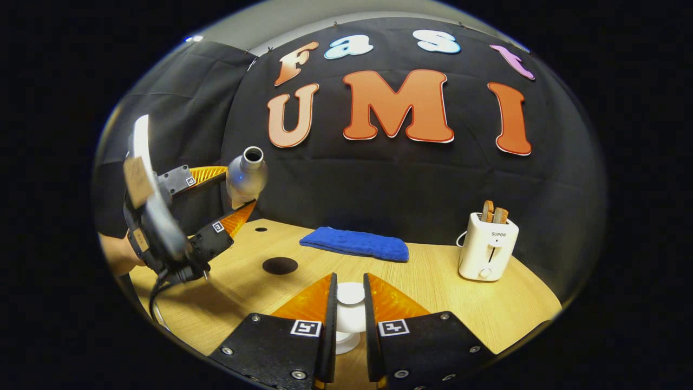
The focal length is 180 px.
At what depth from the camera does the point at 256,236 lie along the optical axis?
645 millimetres

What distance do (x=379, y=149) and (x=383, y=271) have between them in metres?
0.452

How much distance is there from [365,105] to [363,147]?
0.190 m

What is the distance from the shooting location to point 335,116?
2.046ft

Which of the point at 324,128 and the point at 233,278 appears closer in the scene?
the point at 233,278

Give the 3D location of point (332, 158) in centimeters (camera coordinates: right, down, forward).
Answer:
(-6.2, -18.1, 67.1)

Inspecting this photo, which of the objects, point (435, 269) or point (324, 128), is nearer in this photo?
point (435, 269)

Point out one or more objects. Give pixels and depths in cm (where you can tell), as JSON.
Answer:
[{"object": "white toaster", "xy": [487, 246], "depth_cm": 28.8}, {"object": "folded blue cloth", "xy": [354, 244], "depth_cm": 58.4}, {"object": "dark round coaster", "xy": [280, 265], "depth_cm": 44.2}, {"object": "wooden table", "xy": [433, 281], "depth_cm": 36.2}, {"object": "bottle", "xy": [246, 173]}, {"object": "white teacup lid", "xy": [350, 295], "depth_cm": 11.3}]

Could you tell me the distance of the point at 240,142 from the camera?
0.902 meters

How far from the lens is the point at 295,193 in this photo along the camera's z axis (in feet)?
2.591

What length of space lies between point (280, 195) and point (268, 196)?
0.103 meters

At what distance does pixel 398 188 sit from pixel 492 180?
347 millimetres

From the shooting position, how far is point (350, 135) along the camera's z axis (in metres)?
0.619

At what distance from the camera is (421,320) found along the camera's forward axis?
64 mm

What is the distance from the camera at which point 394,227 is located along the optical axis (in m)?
0.638

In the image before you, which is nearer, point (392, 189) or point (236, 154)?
point (392, 189)

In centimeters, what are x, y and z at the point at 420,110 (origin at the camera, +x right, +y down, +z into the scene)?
(24.3, -33.9, 48.1)

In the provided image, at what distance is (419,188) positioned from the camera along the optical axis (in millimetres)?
561
